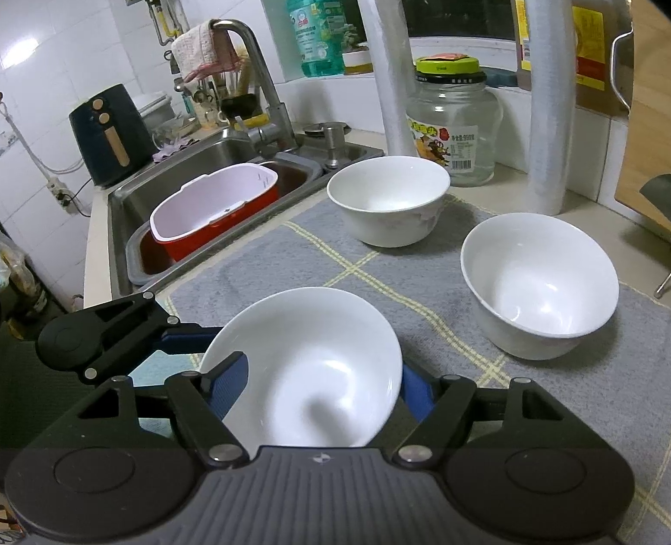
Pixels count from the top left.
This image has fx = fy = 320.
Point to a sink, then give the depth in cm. (x=130, y=196), 72 centimetres
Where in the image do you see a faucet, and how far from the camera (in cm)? (x=265, y=79), 48 centimetres
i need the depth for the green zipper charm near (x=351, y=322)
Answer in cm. Not in frame
